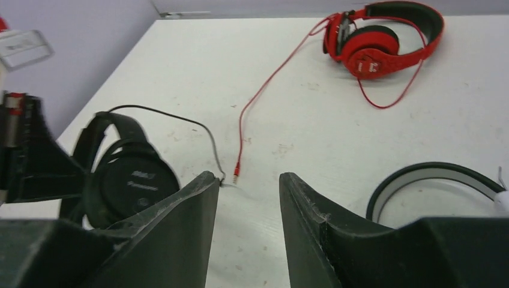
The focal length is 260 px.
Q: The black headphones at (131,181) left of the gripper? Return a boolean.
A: True
